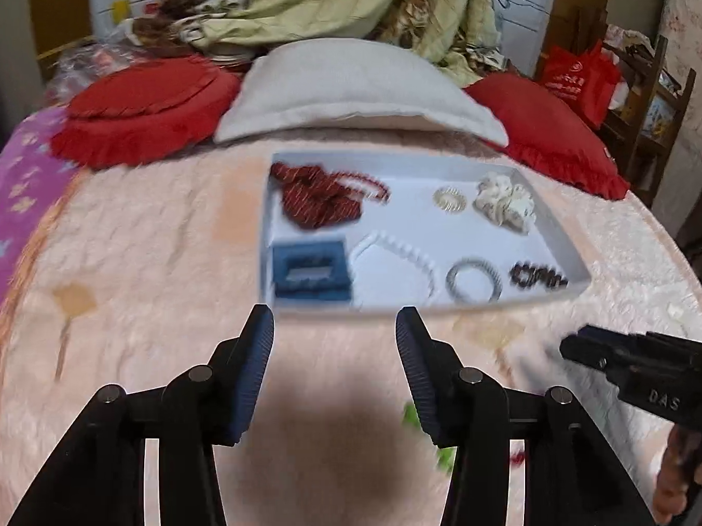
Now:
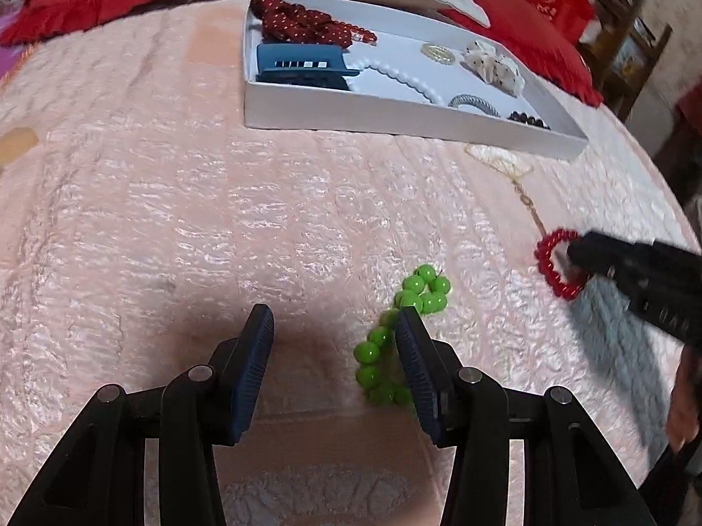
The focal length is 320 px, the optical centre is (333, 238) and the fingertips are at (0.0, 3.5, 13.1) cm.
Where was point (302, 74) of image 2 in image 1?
[309, 285]
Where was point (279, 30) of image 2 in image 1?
[294, 207]
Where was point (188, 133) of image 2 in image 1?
[217, 329]
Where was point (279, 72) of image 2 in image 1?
[290, 283]
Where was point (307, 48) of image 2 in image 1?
[317, 241]
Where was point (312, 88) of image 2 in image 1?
[317, 302]
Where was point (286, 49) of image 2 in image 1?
[297, 247]
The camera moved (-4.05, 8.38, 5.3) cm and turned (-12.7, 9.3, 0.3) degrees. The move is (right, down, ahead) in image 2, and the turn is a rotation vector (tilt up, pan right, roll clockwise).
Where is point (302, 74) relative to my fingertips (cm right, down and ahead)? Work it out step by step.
Same point in image 1: (309, 285)
Lens distortion: too large to triangulate
Estimated depth ≈ 18.8 cm
Right of the camera ≈ -2.0 cm
Down from the camera ≈ -10.7 cm
From the fingertips = (right, down, depth) - fingertips = (-2.0, -10.7, 18.8) - (0.0, 3.5, 13.1) = (-2.0, -14.2, 5.7) cm
Between the fingers? no
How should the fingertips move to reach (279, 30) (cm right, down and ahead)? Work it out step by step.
Same point in image 1: (294, 207)
Lens distortion: too large to triangulate
Estimated depth ≈ 22.2 cm
Right of the camera ≈ -4.5 cm
Down from the camera ≈ -17.3 cm
From the fingertips = (right, down, depth) - fingertips = (-4.5, -17.3, 22.2) - (0.0, 3.5, 13.1) = (-4.5, -20.8, 9.1) cm
Between the fingers? no
